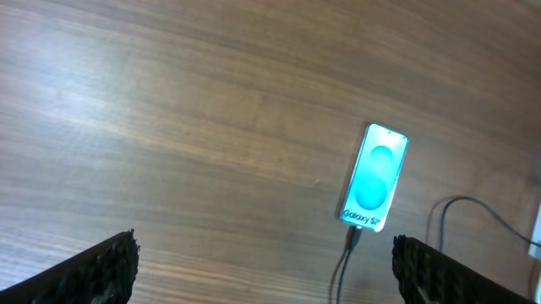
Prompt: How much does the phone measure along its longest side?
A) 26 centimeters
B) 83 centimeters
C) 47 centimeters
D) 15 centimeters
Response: D)

